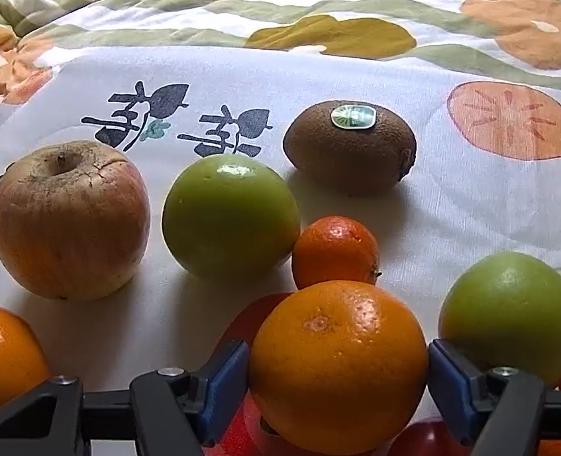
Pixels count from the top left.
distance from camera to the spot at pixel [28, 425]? approx. 7.8 cm
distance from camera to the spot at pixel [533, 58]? approx. 63.3 cm
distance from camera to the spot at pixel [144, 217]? approx. 19.8 cm
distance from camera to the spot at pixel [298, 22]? approx. 74.5 cm
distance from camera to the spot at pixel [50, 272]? approx. 17.9 cm
